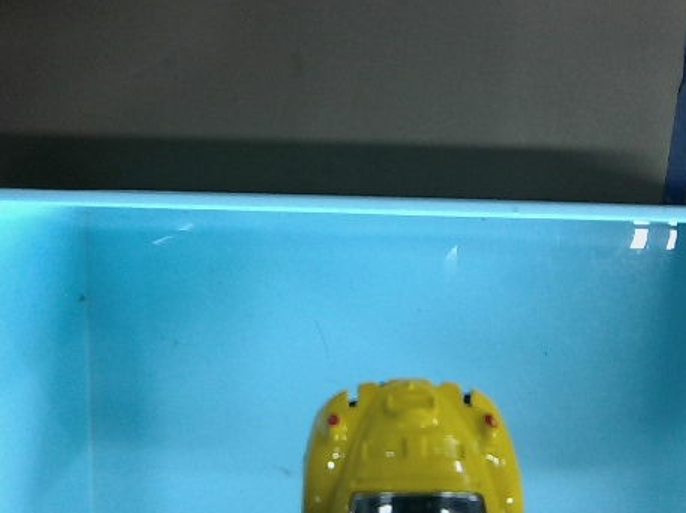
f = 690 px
[request] Based on this photo, what's the distance between the spot at pixel [614, 425] and the spot at pixel [98, 41] in cm?
[reply] 28.9 centimetres
[request] Range to the spot at pixel [544, 171] in cm?
[reply] 30.2 centimetres
[request] How much distance lies between the spot at pixel [304, 123] and the spot at pixel [316, 355], point to point in cm?
[reply] 10.5 centimetres
